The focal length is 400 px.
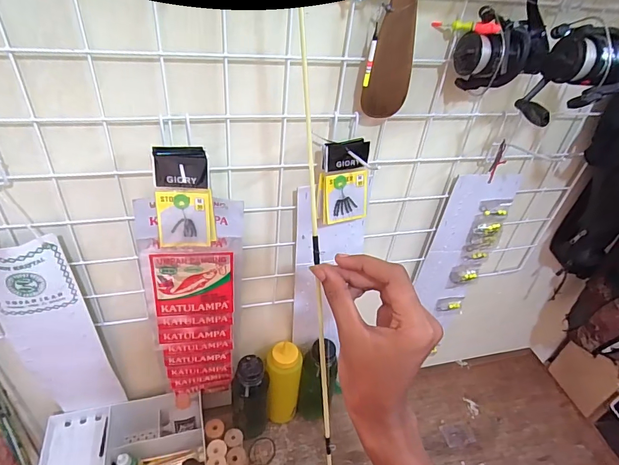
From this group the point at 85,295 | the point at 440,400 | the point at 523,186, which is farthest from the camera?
the point at 440,400

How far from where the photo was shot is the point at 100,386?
0.59 meters

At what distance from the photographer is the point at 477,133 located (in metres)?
0.50

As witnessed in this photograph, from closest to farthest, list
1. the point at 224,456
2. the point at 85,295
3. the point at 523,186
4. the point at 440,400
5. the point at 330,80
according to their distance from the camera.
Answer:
the point at 330,80 < the point at 85,295 < the point at 523,186 < the point at 224,456 < the point at 440,400

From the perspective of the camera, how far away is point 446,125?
486 mm

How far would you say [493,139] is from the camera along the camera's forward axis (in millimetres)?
510

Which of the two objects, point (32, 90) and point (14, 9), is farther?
point (32, 90)

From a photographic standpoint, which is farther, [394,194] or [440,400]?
[440,400]

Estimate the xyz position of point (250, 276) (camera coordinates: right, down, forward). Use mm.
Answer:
(-86, 64, 581)

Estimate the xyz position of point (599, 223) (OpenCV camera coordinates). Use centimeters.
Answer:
(41.4, -1.3, 56.9)

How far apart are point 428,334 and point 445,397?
2.056 feet

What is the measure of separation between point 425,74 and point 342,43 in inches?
4.33

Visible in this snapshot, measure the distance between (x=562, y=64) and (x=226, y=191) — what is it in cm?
35.5

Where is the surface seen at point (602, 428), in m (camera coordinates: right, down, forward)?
(0.630, 0.420, 0.856)

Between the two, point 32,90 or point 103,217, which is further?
point 103,217

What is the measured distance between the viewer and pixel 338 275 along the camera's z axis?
12.16 inches

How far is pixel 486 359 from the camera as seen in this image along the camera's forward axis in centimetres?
91.5

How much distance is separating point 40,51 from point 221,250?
0.26m

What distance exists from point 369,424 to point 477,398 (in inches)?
25.06

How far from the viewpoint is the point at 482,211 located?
55.7 cm

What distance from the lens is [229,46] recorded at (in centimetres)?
37.1

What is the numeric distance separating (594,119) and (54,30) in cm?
61.7

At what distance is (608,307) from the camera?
628 mm
